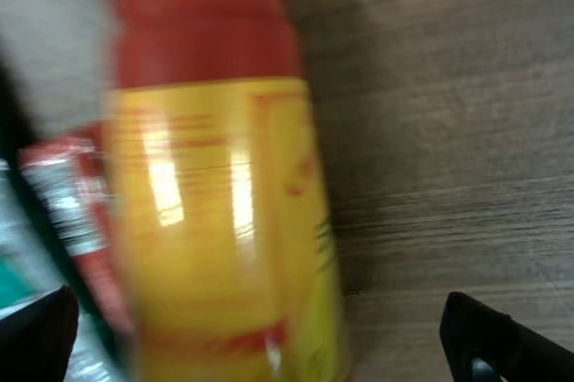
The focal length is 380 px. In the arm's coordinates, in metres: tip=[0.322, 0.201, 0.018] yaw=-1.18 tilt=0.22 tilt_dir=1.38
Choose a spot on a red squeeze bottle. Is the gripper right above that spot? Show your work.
Red squeeze bottle: pixel (225, 252)
Going straight down, the gripper lands at: (258, 309)
Offset right in the picture ≈ -0.004 m
Offset up in the picture ≈ 0.024 m
Picture right, in the arm's axes = (cos(yaw), sin(yaw)) = (cos(-1.18), sin(-1.18)) = (0.381, -0.925)
Picture up, in the arm's axes = (-sin(yaw), cos(yaw)) = (0.925, 0.381)
Move = offset right × picture right + offset up × picture up = -0.004 × (0.381, -0.925) + 0.024 × (0.925, 0.381) = (0.021, 0.013) m
Goal = tip + move = (0.322, 0.201) + (0.021, 0.013) = (0.343, 0.214) m
Length of the move = √(0.021² + 0.013²) = 0.025 m
Lined up (within 0.02 m)? 0.025 ≥ 0.02, so no
